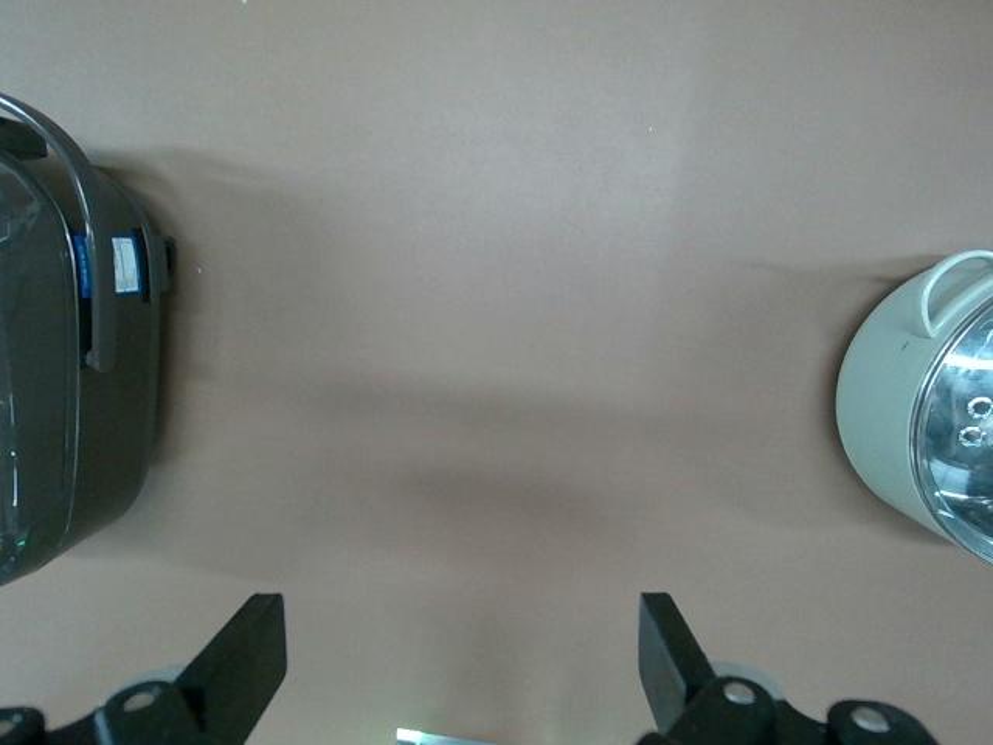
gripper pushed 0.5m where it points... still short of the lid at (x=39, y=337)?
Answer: no
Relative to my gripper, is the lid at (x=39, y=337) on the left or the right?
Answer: left
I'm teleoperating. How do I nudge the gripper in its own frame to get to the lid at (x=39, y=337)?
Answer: left 0.319m, then up 0.069m, then forward 0.266m
